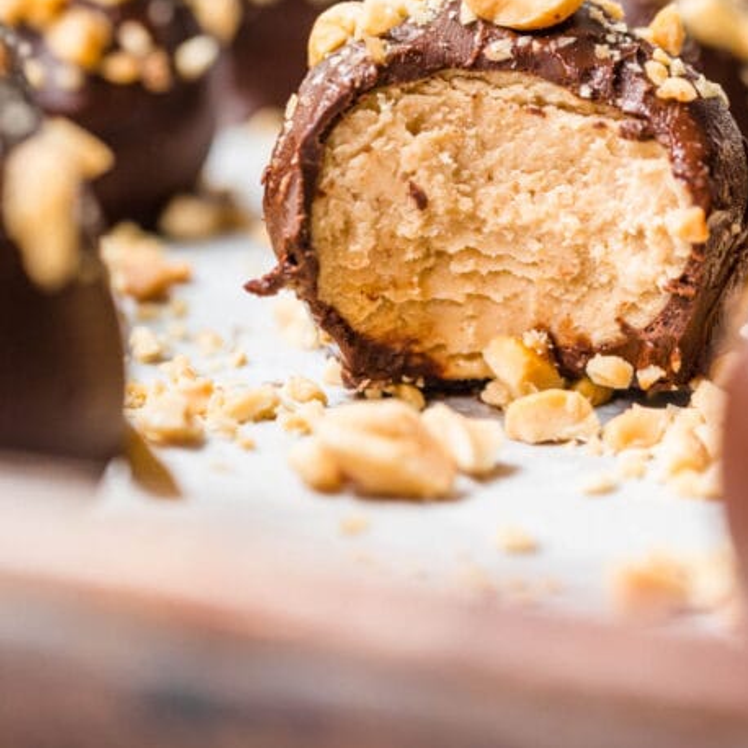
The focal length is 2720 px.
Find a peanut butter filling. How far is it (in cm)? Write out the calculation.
Position in the image: (494, 218)
Edge pixels: (312, 211), (703, 231)
Apparent span = √((703 - 312)² + (231 - 211)²) = 392 px
Physical span ≈ 2.8 cm
Distance = focal length × physical span / apparent span = 2720 × 2.8 / 392 = 19.4 cm
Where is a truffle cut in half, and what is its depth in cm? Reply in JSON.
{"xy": [507, 178], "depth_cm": 19.6}
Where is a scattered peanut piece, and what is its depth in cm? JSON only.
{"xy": [386, 451], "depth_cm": 17.9}
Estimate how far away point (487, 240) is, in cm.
19.7
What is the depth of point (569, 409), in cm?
19.3
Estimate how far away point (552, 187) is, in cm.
19.5
